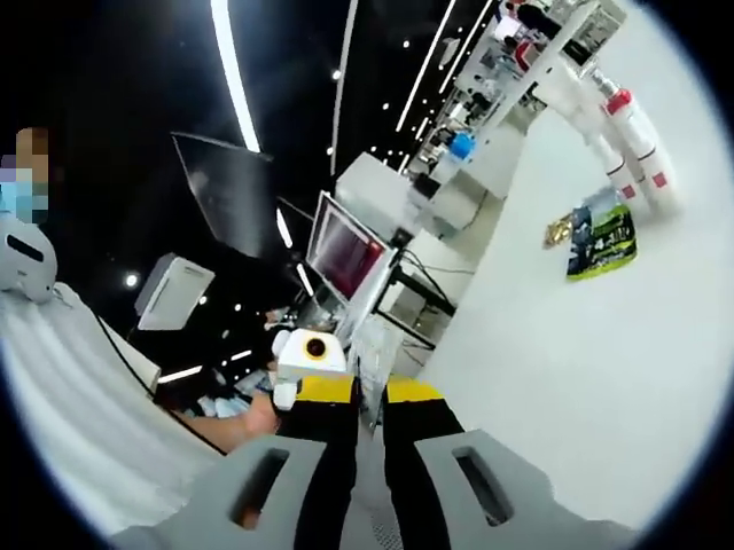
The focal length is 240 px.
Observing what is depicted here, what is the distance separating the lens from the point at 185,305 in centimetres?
223.6

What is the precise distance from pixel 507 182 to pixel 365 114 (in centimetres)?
285.9

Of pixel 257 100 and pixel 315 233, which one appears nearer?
pixel 315 233

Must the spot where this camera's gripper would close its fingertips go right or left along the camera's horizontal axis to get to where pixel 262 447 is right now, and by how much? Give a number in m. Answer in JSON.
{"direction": "left", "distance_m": 0.042}

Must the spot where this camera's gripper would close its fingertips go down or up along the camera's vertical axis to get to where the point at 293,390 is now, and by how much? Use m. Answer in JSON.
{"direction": "down", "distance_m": 0.041}

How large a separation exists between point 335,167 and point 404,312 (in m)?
3.19

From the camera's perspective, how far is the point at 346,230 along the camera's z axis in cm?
61.9

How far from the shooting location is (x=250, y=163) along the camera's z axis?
452 millimetres

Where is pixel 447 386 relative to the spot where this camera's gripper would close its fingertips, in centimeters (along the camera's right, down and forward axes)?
(11.7, 13.6, 22.2)

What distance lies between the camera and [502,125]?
1.99 m

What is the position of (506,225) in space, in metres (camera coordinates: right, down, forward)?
(0.342, -0.113, 0.530)

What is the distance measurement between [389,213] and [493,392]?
14.281 feet

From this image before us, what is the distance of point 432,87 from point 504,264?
6088 millimetres

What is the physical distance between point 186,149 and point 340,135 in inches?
150.76

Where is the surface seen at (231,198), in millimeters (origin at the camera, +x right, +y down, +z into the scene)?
(-399, -207, 596)

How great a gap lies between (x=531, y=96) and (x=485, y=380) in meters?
3.69

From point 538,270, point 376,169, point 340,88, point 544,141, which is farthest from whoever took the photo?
point 376,169

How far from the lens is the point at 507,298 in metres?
0.36

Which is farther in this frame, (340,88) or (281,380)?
(340,88)

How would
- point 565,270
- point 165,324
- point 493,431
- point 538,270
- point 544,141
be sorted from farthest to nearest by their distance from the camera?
point 165,324 > point 544,141 > point 538,270 > point 565,270 > point 493,431

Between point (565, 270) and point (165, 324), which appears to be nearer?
point (565, 270)

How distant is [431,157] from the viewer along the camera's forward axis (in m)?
5.03

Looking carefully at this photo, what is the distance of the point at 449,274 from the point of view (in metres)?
2.00

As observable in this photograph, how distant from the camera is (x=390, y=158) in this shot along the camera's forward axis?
17.384ft

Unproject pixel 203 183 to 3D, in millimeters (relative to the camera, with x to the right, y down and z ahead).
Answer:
(-490, -256, 561)

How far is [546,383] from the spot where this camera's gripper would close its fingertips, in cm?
19.0

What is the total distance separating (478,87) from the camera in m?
3.63
